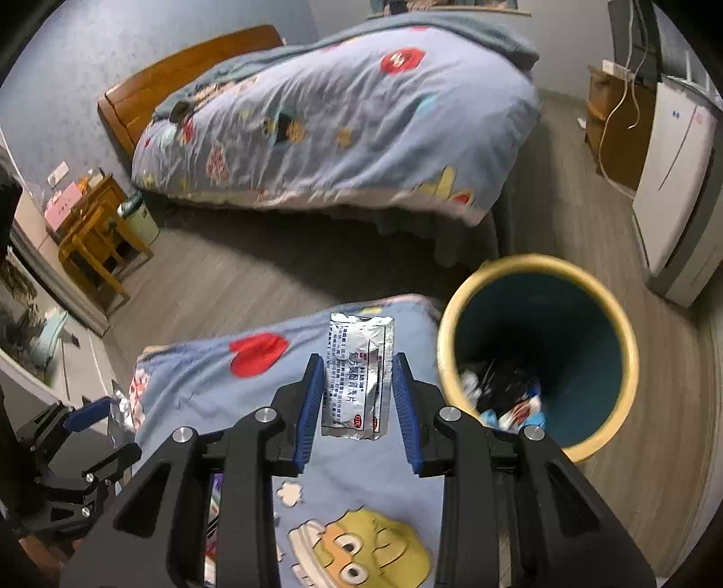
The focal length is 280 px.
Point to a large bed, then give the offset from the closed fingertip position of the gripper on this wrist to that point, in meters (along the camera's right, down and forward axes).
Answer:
[343, 122], offset (-0.026, -0.342, 0.291)

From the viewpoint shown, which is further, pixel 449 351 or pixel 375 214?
pixel 375 214

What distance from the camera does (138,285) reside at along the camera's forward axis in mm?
1027

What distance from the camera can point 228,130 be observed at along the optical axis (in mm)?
626

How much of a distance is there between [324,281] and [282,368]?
0.430 m

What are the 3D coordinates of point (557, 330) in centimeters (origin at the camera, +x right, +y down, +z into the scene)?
(31.2, 5.4, 35.0)

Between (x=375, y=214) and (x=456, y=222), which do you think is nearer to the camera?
(x=456, y=222)

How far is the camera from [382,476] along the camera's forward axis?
236 millimetres

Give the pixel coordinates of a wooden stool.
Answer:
(97, 235)

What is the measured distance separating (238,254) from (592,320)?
39.50 inches

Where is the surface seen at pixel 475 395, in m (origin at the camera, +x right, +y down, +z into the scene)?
(0.171, 0.144, 0.363)

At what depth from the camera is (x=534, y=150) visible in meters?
0.988

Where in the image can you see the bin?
(630, 343)

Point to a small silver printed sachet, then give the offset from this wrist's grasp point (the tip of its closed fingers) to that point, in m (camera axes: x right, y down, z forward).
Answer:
(359,384), offset (0.000, 0.004, -0.007)

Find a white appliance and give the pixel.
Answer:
(673, 181)

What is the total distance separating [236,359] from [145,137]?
168.9 centimetres

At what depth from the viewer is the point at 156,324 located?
82.3 cm

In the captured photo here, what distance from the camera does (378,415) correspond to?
0.394 ft

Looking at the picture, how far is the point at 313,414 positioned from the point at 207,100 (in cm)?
121.9

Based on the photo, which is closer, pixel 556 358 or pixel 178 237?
pixel 556 358

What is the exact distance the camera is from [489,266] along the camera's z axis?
1.068 feet

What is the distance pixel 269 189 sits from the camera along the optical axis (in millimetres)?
640
